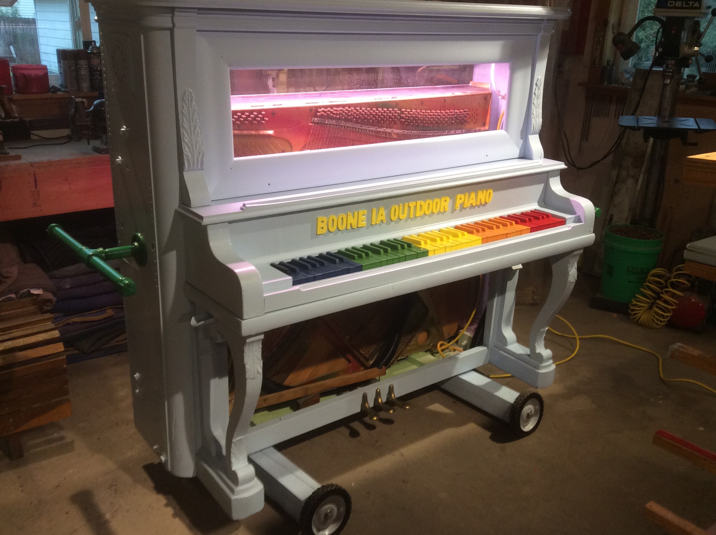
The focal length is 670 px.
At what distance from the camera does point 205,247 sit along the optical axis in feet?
5.72

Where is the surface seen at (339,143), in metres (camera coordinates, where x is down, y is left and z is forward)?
(-0.40, 0.06, 2.14)

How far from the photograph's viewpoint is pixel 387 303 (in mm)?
2714

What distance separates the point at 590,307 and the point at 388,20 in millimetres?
2504

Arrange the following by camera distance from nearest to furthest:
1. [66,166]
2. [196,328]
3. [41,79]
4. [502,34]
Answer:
[196,328] → [502,34] → [66,166] → [41,79]

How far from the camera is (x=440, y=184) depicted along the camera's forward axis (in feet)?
7.08

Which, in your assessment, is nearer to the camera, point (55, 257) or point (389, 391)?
point (389, 391)

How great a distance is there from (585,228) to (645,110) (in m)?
1.75

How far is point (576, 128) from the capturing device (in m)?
4.32

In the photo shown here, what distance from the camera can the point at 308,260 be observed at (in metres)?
1.88

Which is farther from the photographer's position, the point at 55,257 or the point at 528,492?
the point at 55,257

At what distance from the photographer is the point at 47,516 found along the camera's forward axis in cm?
219

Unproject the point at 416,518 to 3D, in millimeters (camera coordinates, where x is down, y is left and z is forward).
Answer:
(834, -195, 2211)

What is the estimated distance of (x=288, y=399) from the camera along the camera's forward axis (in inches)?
94.3

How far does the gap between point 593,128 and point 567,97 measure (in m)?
0.26

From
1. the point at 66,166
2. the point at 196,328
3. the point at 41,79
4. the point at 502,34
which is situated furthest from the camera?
the point at 41,79

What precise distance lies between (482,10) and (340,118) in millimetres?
583

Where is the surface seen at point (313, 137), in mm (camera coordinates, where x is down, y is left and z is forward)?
(-404, 137, 2073)

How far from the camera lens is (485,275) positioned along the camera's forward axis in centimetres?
292

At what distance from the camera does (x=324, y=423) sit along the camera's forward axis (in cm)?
247

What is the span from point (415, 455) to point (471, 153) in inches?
45.2

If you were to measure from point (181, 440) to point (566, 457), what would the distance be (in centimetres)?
145

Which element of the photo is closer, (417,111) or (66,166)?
(417,111)
